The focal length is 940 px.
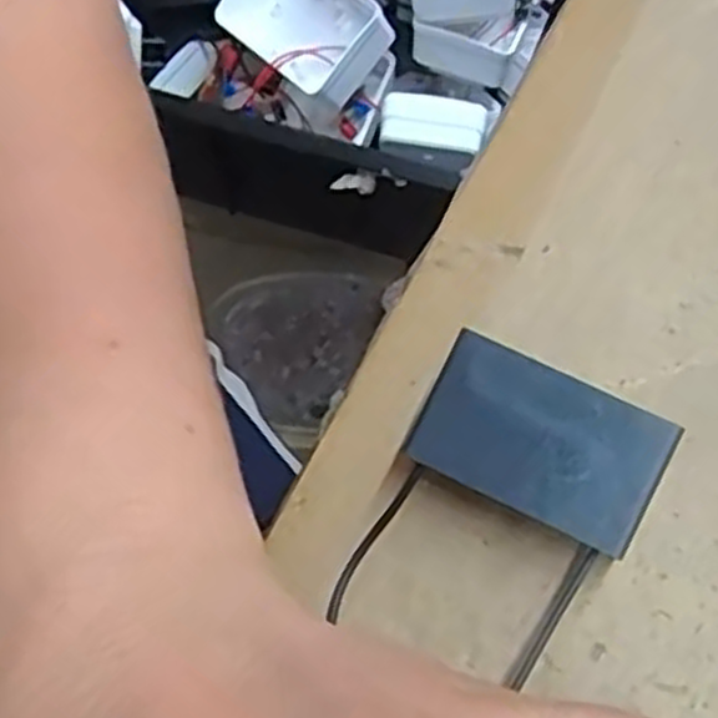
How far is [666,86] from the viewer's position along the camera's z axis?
0.25 meters

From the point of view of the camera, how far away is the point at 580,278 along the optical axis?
220 millimetres

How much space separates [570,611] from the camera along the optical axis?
18.7 cm

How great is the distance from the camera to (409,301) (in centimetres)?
22.3

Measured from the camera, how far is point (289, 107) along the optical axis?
0.53m

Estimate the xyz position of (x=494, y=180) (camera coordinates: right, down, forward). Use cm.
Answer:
(3.4, -4.5, 23.5)

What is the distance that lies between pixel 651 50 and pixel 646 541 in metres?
0.14

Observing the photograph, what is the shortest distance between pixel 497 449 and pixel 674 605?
4.9 cm

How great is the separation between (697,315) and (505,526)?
68 millimetres

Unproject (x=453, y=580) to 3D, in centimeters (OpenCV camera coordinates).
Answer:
(2.0, 4.6, 19.1)

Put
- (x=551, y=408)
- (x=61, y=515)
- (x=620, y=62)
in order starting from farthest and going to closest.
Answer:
(x=620, y=62), (x=551, y=408), (x=61, y=515)

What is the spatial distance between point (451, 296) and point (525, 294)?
1.7cm

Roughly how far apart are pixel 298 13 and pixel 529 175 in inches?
13.08

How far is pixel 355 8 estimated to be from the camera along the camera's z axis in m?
0.50

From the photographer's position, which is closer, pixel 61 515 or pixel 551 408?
pixel 61 515

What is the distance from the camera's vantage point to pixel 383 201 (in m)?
0.48

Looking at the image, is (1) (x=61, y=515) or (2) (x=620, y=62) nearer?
(1) (x=61, y=515)

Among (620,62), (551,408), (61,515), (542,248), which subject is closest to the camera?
(61,515)

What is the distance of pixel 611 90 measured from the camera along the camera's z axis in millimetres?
249

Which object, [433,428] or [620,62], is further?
[620,62]

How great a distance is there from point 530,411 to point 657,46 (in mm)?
127

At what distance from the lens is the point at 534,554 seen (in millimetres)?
192

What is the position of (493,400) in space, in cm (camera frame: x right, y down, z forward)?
(2.7, 0.8, 18.6)
